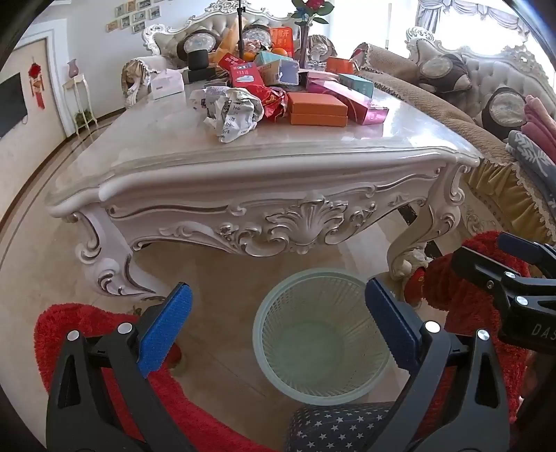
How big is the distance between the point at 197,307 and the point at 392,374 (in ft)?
1.956

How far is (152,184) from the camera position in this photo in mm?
199

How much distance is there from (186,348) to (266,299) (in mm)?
340

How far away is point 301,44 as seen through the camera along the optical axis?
1.751 ft

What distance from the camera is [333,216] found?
319mm

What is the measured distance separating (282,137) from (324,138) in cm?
4.5

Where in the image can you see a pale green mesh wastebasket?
(321, 334)

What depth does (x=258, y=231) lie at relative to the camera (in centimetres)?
30.6

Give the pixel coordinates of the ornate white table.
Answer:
(271, 174)

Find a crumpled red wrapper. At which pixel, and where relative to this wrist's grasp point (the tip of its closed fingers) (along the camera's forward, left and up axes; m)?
(275, 101), offset (0.083, 0.003, 0.176)

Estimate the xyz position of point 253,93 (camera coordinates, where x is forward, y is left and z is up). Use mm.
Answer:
(208, 28, 149)

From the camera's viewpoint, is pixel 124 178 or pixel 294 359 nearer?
pixel 124 178

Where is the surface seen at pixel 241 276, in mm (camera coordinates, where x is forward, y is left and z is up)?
(641, 111, -157)

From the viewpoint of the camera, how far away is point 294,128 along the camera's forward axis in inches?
9.03

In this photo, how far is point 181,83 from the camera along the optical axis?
447 mm

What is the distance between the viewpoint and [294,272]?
649 millimetres

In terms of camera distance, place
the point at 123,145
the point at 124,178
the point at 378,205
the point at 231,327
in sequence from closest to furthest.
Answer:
the point at 124,178 < the point at 123,145 < the point at 378,205 < the point at 231,327

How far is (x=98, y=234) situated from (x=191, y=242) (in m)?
0.152

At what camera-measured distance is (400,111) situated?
34.7 cm

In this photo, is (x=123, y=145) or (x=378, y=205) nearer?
(x=123, y=145)
